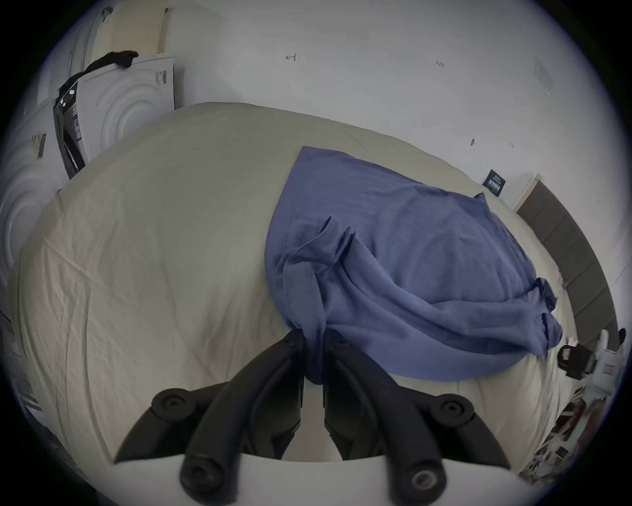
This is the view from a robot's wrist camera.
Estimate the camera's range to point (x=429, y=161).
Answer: 56.5 cm
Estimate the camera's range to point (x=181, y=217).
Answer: 17.3 cm
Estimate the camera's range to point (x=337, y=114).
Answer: 70.1 cm
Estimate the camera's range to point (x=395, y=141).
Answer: 61.6 cm
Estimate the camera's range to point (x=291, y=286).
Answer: 13.8 cm
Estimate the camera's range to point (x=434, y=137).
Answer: 68.0 cm
